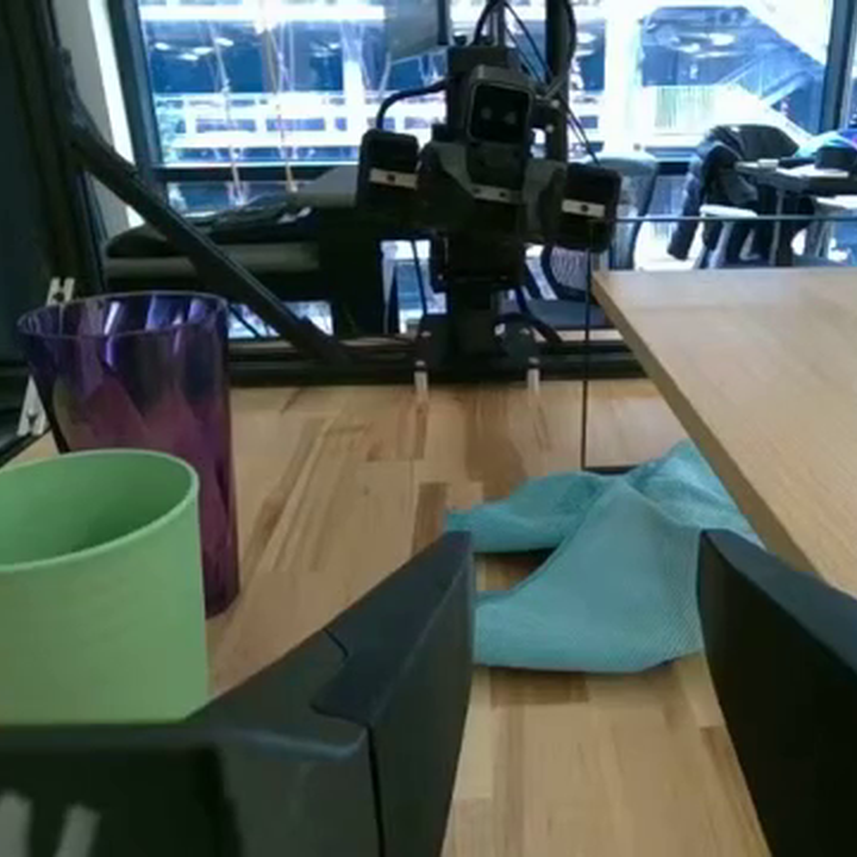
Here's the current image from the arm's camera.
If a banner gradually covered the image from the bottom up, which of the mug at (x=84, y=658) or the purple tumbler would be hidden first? The mug
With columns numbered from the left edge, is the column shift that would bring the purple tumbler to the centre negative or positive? Positive
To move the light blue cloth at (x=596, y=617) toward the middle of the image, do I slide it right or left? Left
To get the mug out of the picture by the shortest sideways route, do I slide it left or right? Left
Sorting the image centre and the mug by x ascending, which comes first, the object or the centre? The object
